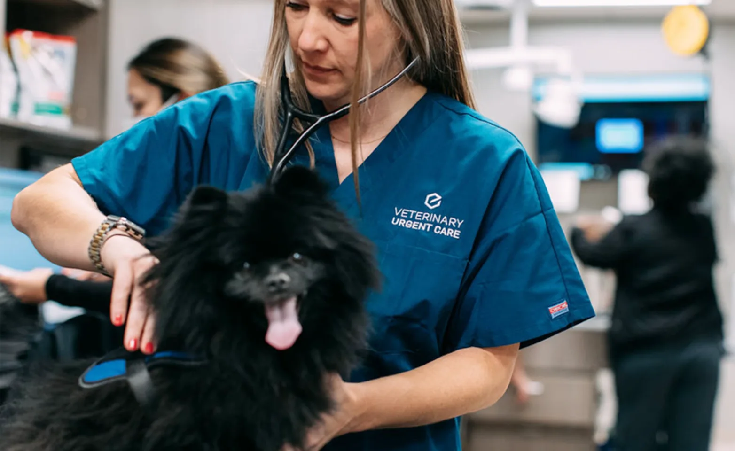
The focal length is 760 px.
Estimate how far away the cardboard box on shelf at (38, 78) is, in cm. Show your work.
Endpoints: (42, 32), (42, 125)
Actual span ≈ 27.6 cm
Span in the image = 125 − 32 = 93 px
Depth = focal length × actual span / span in the image = 760 × 27.6 / 93 = 225.5 cm
